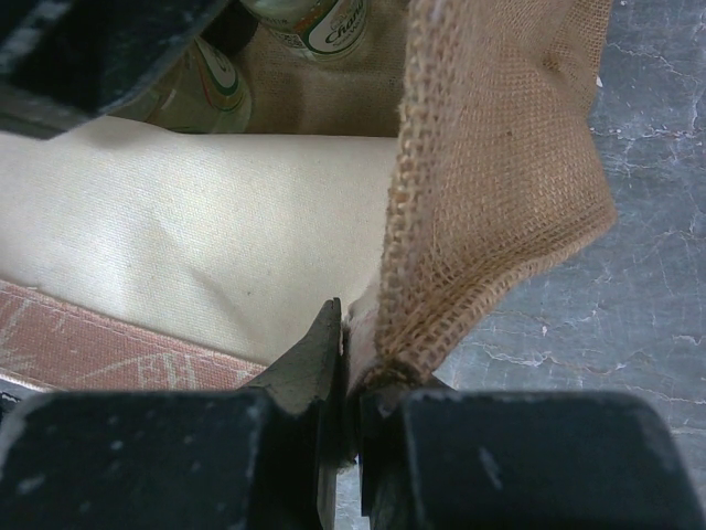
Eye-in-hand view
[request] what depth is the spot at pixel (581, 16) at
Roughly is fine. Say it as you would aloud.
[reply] twenty-five centimetres
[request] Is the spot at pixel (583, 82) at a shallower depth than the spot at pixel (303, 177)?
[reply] no
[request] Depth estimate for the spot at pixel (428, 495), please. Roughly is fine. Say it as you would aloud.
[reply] three centimetres
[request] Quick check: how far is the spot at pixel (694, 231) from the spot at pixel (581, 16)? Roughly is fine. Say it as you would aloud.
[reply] fifteen centimetres
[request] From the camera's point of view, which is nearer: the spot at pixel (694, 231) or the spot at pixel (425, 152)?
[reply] the spot at pixel (425, 152)
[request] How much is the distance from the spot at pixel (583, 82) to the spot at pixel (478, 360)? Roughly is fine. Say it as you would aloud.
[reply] nineteen centimetres
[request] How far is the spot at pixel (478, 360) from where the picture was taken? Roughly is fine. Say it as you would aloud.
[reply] thirty centimetres
